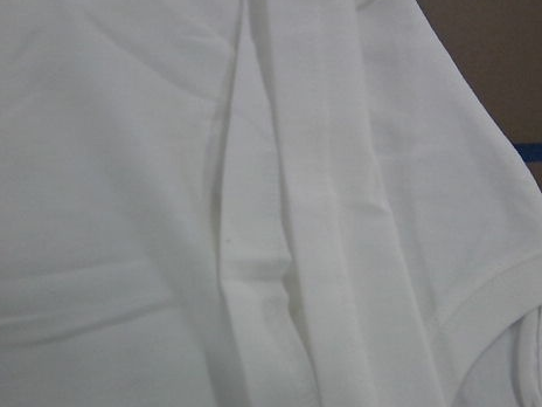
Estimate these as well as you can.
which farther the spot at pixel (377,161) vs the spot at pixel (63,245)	the spot at pixel (377,161)
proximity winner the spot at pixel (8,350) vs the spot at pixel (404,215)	the spot at pixel (8,350)
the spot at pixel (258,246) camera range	21.0 centimeters
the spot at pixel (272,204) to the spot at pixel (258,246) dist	2.0 centimeters
